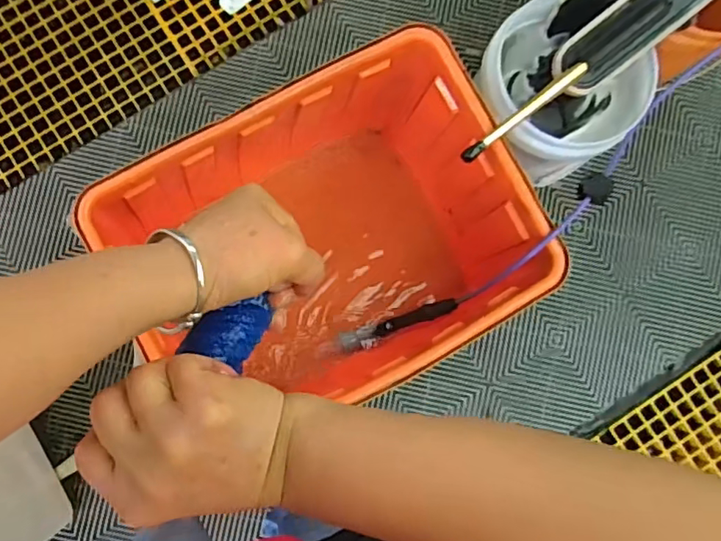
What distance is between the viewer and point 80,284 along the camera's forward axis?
0.229 m

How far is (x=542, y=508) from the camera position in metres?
0.239

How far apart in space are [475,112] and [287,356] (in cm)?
61.5

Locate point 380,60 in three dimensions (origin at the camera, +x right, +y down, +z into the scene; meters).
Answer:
(0.025, -0.380, 1.107)

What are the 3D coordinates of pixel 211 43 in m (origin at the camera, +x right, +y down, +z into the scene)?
(-0.381, -0.560, 1.428)

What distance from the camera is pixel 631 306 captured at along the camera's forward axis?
59.55 inches

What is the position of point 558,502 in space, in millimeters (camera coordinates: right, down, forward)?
(78, 95, 238)

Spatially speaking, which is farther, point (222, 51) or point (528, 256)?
point (222, 51)

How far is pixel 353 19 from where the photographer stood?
1.490m

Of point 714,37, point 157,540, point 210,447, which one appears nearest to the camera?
point 210,447

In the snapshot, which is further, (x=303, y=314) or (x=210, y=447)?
(x=303, y=314)

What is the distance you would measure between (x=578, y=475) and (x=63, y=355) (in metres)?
0.219

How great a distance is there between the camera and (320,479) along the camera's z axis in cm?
25.6

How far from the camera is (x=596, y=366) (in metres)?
1.483

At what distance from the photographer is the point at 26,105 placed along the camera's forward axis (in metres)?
1.315

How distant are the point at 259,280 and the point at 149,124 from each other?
119.3 cm

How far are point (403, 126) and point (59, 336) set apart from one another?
1.130m

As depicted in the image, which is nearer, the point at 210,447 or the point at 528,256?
the point at 210,447

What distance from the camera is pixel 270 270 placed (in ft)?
0.958

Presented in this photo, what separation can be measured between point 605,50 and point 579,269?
55.6cm

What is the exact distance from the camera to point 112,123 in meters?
1.341

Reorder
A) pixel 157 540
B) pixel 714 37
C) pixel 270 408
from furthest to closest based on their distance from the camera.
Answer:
pixel 714 37
pixel 157 540
pixel 270 408

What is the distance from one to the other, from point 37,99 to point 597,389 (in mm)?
1544
